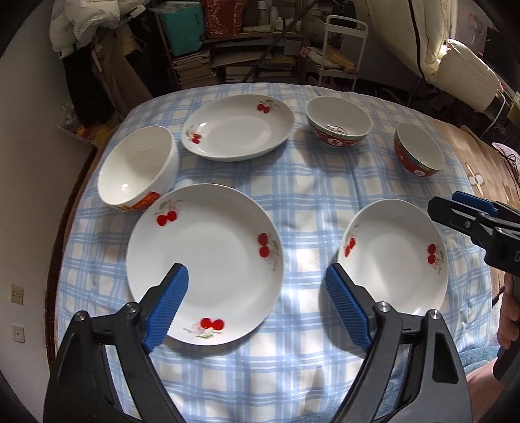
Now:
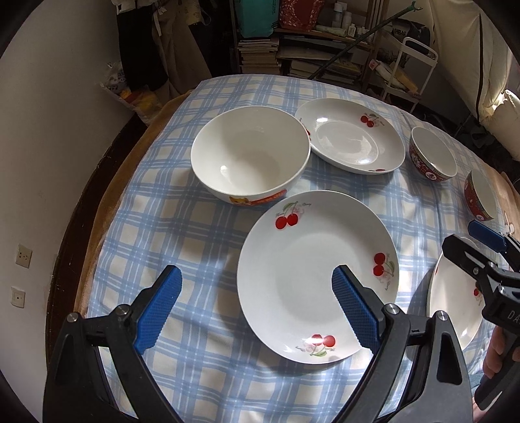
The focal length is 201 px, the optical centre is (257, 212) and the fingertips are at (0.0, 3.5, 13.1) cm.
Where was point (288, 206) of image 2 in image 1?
[164, 205]
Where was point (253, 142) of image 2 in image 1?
[148, 158]
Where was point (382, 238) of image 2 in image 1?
[261, 218]
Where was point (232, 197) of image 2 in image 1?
[117, 206]
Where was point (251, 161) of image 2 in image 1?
[149, 175]
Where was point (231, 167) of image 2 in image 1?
[134, 183]
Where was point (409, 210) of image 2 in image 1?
[305, 183]
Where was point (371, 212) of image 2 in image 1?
[244, 196]
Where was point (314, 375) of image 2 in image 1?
[213, 360]
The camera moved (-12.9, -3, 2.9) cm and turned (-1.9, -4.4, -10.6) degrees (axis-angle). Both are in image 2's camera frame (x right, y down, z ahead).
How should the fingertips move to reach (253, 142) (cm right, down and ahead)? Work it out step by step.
Match in image 1: (148, 158)
Lens distortion: too large to triangulate
Estimated depth ≈ 26.3 cm
Right of the camera ≈ -0.5 cm
Down from the camera ≈ -9.4 cm
Offset = (right, down, depth) − fingertips = (-0.5, -9.4, 26.3) − (0.0, 3.5, 13.1) = (-0.5, -12.9, 13.2) cm
Between the fingers? no
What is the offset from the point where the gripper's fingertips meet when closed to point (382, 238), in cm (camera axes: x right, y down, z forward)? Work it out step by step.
Match in image 1: (261, 218)
Lens distortion: too large to triangulate
Estimated depth ≈ 20.6 cm
Right of the camera ≈ 15.1 cm
Down from the camera ≈ 3.1 cm
Offset = (right, down, depth) − fingertips = (15.1, 3.1, 20.6) − (0.0, 3.5, 13.1) = (15.1, -0.4, 7.5) cm
Between the fingers? no
